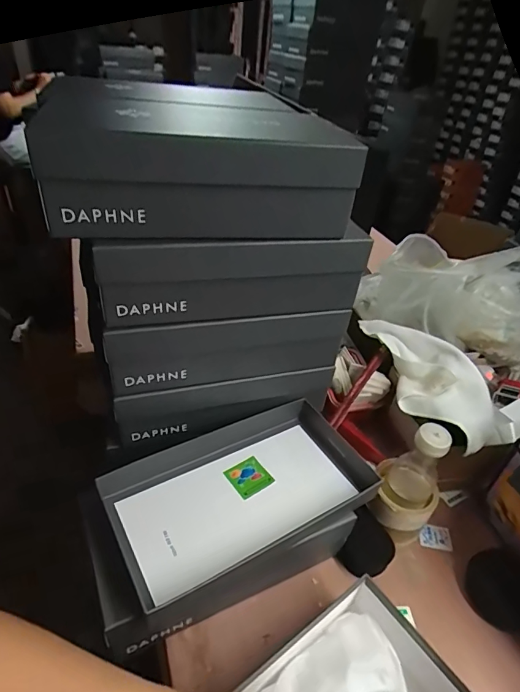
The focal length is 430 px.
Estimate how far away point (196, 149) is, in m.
0.418
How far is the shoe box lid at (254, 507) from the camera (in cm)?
52.6
